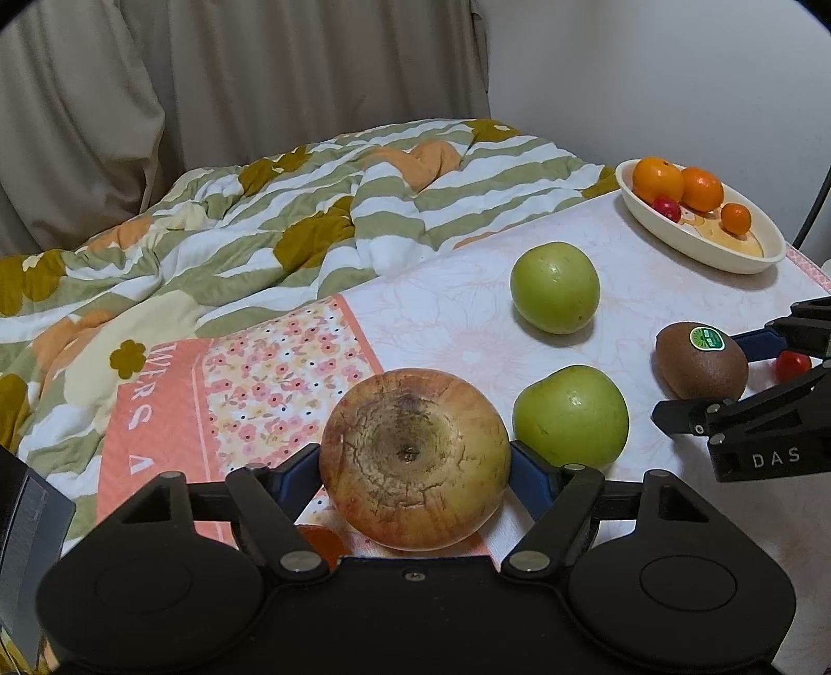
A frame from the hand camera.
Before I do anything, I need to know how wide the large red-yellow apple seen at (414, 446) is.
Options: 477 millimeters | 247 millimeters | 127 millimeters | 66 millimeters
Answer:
66 millimeters
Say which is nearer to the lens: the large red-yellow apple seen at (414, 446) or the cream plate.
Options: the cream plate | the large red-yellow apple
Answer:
the large red-yellow apple
